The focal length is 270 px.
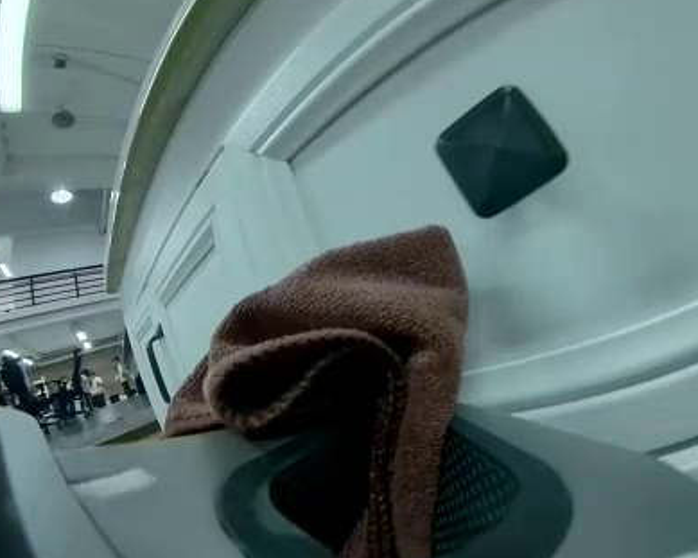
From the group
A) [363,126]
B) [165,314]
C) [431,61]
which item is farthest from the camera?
[165,314]

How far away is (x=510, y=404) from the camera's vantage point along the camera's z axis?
3.36 inches

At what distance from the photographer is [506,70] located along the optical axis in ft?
0.227

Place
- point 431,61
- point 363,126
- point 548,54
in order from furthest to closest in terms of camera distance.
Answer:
point 363,126
point 431,61
point 548,54

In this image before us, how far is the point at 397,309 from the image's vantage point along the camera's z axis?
0.081m

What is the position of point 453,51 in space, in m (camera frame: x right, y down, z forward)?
(0.036, -0.088, 0.079)

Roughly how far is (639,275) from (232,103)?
243mm

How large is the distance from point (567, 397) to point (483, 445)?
4.1cm

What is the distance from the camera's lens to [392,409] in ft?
0.256

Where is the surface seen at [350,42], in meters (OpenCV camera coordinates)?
(-0.004, -0.105, 0.098)

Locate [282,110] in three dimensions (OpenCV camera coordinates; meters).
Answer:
(-0.038, -0.088, 0.131)

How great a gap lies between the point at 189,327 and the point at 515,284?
1.050 feet

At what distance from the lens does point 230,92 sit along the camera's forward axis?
0.559 ft

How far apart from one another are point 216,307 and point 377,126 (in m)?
0.199

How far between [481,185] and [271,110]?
0.125m

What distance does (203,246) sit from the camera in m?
0.224

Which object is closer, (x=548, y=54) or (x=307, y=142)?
(x=548, y=54)

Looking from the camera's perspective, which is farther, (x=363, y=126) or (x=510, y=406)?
(x=363, y=126)

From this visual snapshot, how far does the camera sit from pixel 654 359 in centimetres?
5.1

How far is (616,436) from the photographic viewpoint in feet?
0.195

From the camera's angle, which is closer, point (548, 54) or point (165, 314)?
point (548, 54)

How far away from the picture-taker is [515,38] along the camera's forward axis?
0.064 meters

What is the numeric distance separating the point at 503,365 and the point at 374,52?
0.449 feet
